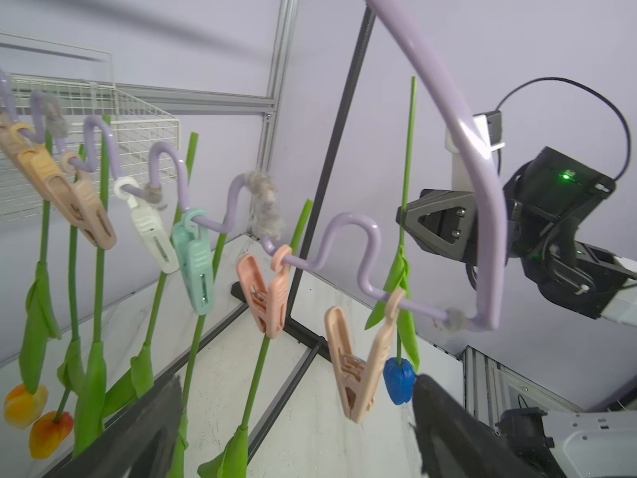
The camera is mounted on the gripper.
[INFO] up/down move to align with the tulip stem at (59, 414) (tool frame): 16.5 centimeters down
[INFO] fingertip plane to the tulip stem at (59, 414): 9.3 centimeters
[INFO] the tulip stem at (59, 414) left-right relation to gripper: Left
